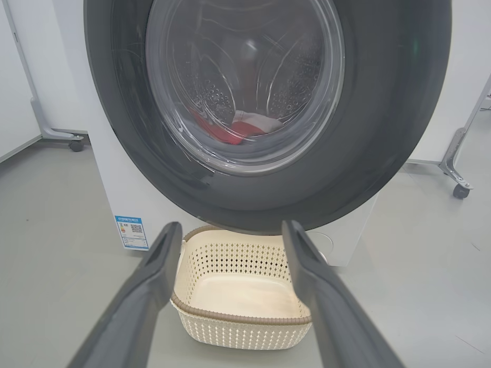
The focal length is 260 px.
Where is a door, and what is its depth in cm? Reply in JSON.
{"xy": [391, 130], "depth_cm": 28.2}
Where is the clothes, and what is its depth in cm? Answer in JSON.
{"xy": [244, 128], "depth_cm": 54.1}
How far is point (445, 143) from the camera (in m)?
1.035
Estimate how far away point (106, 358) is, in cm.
5.8
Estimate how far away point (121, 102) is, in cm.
43.9
